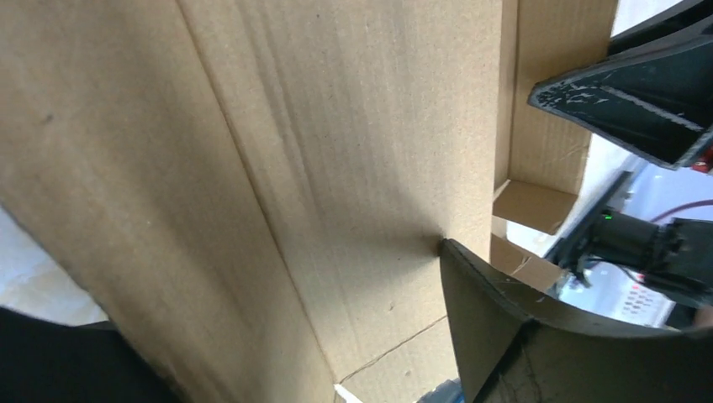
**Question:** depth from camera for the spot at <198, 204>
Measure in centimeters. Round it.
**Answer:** It's roughly 7 cm from the lens.

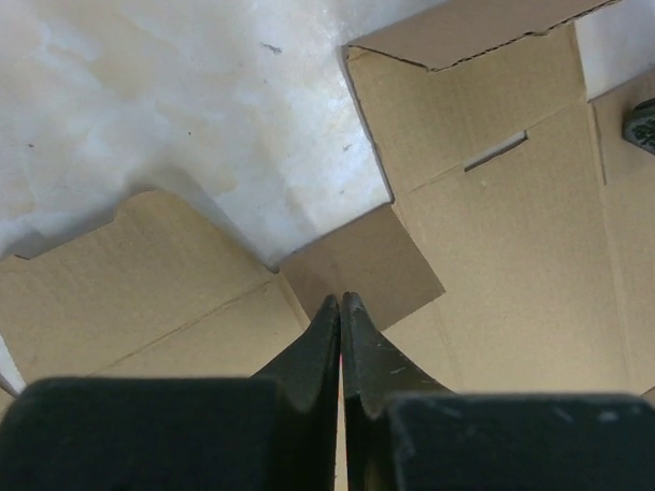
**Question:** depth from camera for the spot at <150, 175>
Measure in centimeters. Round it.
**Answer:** It's roughly 14 cm from the lens.

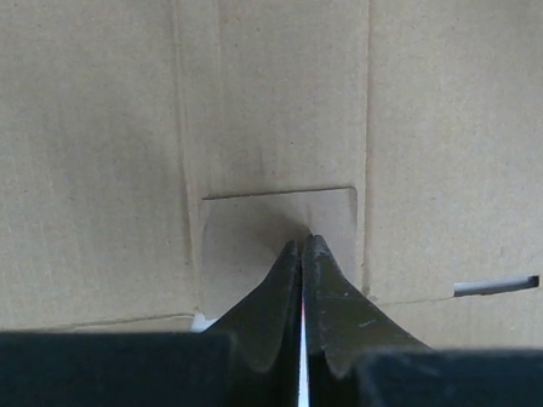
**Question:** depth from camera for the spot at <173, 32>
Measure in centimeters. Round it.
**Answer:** It's roughly 13 cm from the lens.

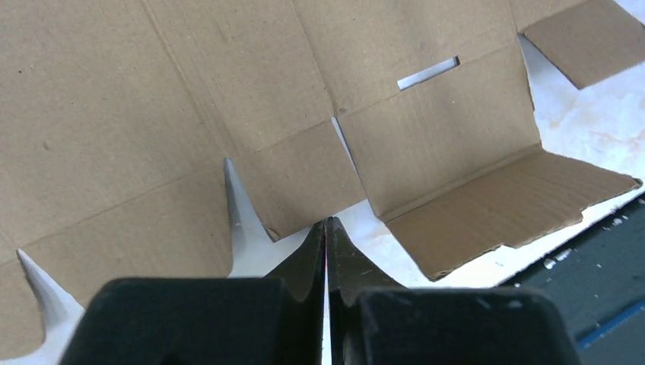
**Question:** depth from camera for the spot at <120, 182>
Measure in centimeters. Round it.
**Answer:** It's roughly 13 cm from the lens.

